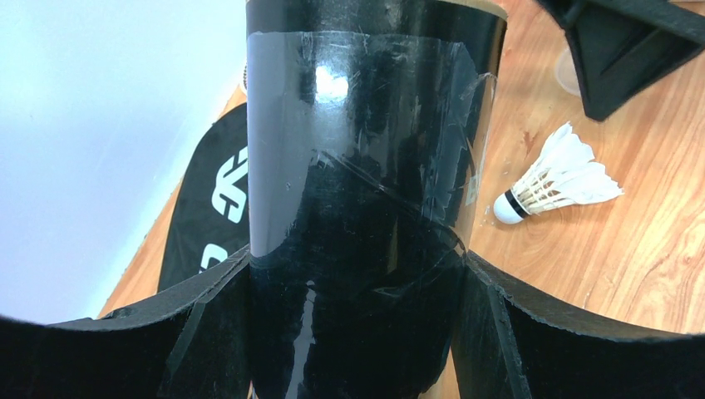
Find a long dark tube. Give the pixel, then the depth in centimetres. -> (366, 167), 8.1 centimeters
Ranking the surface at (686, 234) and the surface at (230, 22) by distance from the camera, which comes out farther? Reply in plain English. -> The farther one is the surface at (230, 22).
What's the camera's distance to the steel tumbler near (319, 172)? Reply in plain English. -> I can't spot any steel tumbler.
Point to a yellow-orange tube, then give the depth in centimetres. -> I can't find the yellow-orange tube in this picture.
